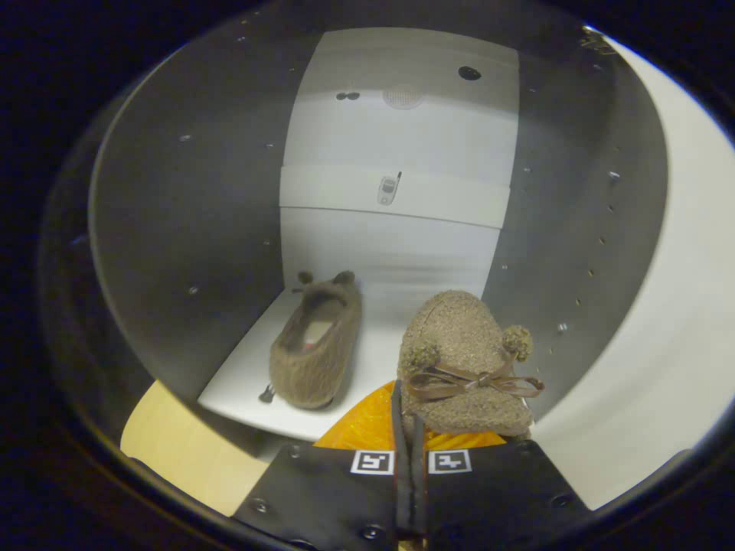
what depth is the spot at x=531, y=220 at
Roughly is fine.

Roughly 24 centimeters from the viewpoint.

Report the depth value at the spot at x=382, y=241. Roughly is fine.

Somewhere near 38 centimeters.

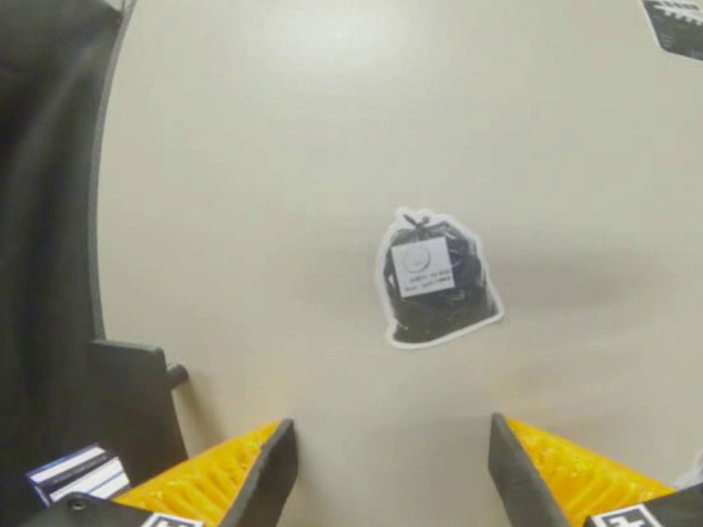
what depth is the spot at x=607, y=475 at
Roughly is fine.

Roughly 9 centimeters from the viewpoint.

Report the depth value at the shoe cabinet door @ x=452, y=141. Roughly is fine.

Somewhere near 15 centimeters.

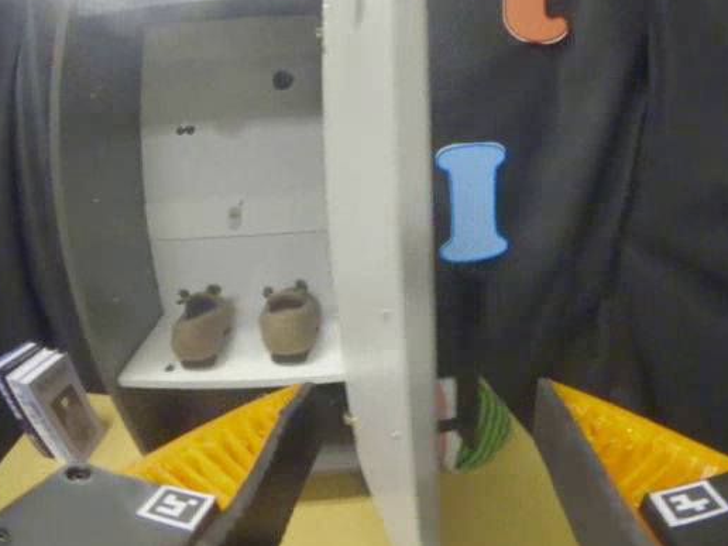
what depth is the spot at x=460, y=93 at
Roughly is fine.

Roughly 89 centimeters from the viewpoint.

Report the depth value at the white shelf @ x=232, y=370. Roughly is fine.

Somewhere near 62 centimeters.

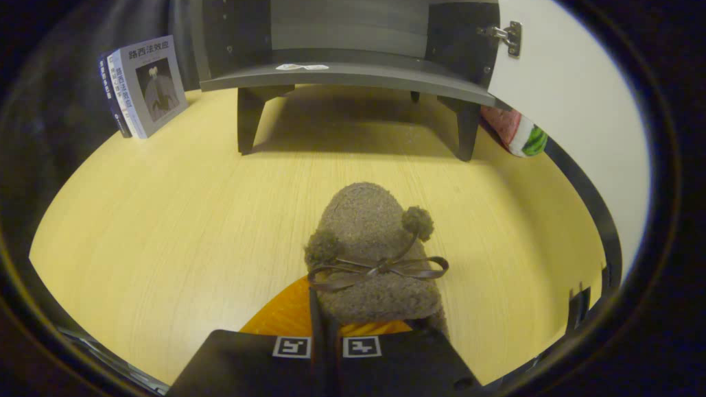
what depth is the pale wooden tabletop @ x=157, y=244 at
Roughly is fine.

Roughly 17 centimeters from the viewpoint.

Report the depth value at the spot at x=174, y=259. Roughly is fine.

Somewhere near 17 centimeters.

